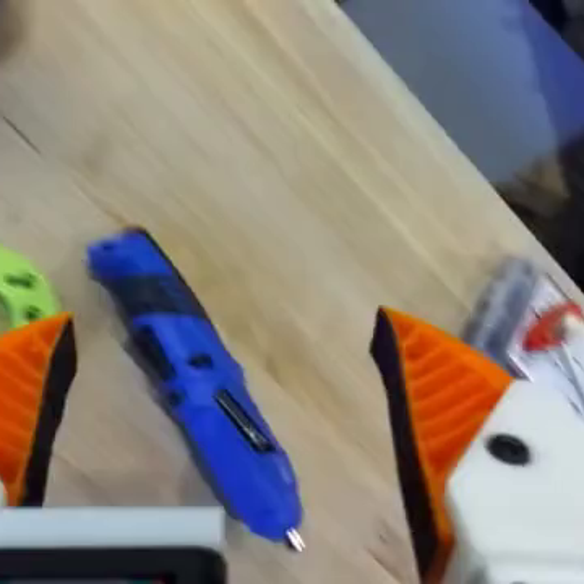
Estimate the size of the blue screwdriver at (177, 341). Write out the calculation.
Real span ≈ 20.4 cm
Endpoints: (119, 233), (287, 542)
Span in pixels = sqrt((287 - 119)^2 + (542 - 233)^2) = 352 px
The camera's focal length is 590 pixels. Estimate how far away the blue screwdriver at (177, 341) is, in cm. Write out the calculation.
Distance = focal length * real span / span in pixels = 590 * 20.4 / 352 = 34.2 cm
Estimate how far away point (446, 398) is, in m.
0.139
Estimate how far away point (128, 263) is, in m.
0.348
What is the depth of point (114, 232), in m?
0.387
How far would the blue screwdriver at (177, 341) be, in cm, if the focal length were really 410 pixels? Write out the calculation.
Distance = focal length * real span / span in pixels = 410 * 20.4 / 352 = 23.8 cm
